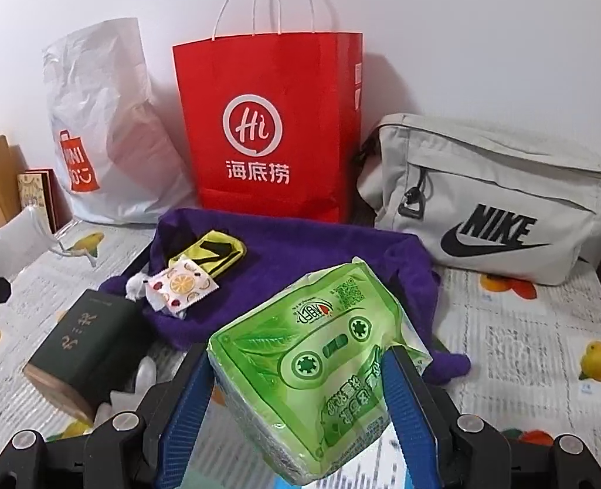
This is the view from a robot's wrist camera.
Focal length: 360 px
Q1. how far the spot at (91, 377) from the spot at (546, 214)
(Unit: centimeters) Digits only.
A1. 51.5

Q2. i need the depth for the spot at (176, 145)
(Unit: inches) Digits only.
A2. 23.7

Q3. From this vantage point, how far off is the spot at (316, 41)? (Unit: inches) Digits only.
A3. 14.4

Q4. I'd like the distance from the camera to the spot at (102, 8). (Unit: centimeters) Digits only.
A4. 51.2

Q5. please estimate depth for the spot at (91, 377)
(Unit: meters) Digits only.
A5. 0.260

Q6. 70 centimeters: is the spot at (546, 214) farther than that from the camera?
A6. no

